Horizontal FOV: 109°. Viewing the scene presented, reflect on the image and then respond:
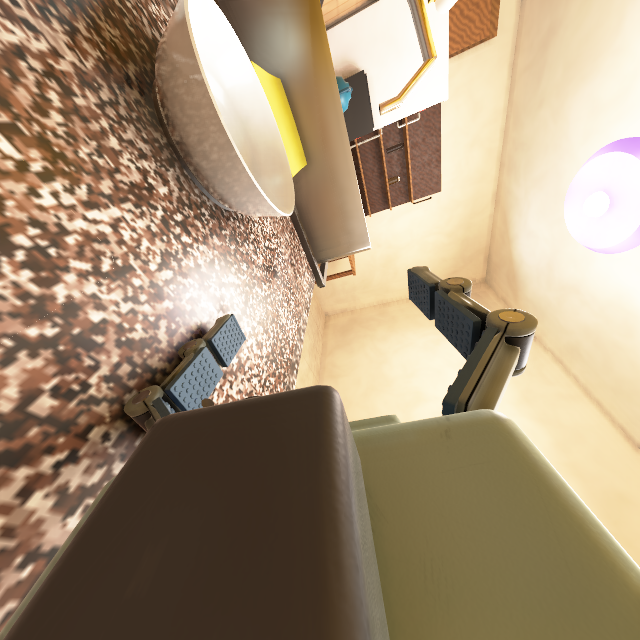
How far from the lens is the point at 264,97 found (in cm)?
23.4

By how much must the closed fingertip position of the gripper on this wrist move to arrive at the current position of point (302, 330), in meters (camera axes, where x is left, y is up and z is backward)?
(0.026, -0.027, -0.183)

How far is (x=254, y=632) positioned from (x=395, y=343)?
135.44 inches

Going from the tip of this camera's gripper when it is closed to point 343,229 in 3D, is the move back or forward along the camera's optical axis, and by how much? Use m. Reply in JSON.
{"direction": "forward", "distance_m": 0.287}

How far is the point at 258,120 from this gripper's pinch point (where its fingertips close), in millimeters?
230

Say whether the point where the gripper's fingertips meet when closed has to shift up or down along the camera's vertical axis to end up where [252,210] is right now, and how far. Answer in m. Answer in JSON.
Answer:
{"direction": "up", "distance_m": 0.089}

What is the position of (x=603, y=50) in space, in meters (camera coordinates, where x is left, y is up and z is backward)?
(-1.781, 1.693, -1.409)

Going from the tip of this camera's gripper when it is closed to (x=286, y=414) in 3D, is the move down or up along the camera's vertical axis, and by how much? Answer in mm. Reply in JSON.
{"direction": "down", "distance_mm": 23}

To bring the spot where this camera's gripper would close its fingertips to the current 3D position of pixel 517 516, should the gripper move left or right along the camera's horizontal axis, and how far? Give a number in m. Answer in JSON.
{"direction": "right", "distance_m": 0.030}

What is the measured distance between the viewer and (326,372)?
10.774ft

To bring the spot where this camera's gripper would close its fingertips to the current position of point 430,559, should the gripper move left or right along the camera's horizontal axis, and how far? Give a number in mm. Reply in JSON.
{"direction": "right", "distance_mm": 17}

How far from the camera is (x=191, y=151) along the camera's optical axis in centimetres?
16.0

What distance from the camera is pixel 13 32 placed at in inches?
3.81

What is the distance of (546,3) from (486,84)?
535 mm

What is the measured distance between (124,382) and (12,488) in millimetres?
44

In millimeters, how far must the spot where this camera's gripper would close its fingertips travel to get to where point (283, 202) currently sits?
154

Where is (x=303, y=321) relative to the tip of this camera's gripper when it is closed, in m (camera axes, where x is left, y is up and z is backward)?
(0.025, -0.013, -0.196)

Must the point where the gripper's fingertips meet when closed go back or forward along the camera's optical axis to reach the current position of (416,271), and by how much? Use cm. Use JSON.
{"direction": "back", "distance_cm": 2.3}

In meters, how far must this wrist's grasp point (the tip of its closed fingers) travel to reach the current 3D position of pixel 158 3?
0.29

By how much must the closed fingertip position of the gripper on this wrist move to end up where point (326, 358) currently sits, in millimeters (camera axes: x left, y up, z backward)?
(-103, -610, -3319)
